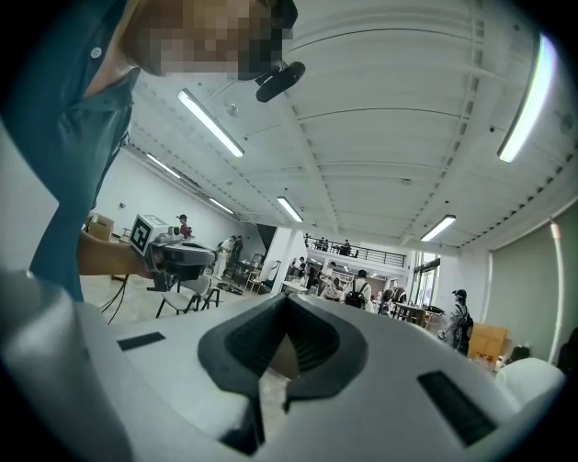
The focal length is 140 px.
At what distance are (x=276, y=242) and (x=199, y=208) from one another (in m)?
3.105

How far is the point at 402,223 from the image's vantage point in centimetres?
266.0

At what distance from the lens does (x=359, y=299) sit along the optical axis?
2.211 metres

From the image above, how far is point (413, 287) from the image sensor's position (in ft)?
16.658

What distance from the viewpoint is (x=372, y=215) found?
9.275 feet

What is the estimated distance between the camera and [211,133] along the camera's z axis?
1896 millimetres

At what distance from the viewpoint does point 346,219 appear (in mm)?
3455

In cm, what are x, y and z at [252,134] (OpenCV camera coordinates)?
(-53.7, -141.1, 174.9)

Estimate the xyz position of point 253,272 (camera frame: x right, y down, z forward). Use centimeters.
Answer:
(-128.9, 149.3, 480.5)

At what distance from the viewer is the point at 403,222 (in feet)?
8.517

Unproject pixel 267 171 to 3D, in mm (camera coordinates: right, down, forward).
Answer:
(-413, -1168, 2565)

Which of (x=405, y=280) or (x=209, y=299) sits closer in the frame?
(x=209, y=299)

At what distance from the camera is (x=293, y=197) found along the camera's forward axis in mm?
3314

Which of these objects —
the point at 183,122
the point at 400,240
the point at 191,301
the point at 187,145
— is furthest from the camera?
the point at 400,240

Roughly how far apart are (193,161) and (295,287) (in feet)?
14.626

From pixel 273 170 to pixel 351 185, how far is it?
144.3cm

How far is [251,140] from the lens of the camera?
6.101 feet

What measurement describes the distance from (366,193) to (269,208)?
2.942 metres

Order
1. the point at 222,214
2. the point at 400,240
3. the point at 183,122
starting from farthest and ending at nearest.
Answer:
the point at 222,214 → the point at 400,240 → the point at 183,122

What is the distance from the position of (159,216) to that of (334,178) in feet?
17.480

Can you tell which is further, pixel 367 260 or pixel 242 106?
pixel 367 260

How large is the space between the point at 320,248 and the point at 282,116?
4.910 metres
